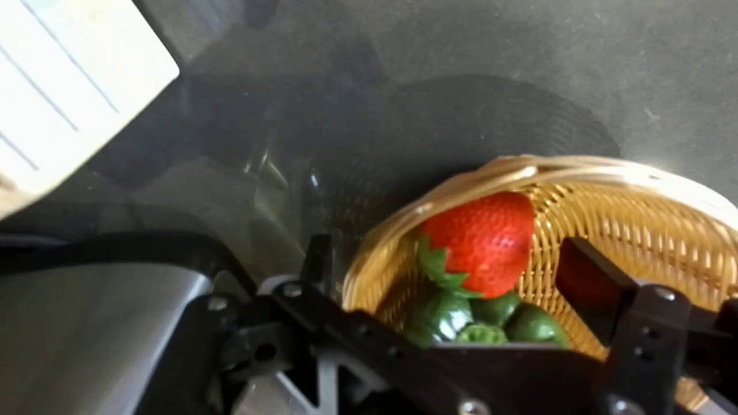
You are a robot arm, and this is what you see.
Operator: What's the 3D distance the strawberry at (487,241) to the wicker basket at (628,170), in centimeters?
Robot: 5.4 centimeters
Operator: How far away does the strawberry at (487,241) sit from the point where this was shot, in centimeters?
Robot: 16.4 centimeters
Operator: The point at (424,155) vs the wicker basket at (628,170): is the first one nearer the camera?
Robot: no
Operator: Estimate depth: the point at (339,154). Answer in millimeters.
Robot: 189 millimeters
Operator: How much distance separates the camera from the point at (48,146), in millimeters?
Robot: 110 millimeters
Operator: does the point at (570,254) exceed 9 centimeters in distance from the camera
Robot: yes
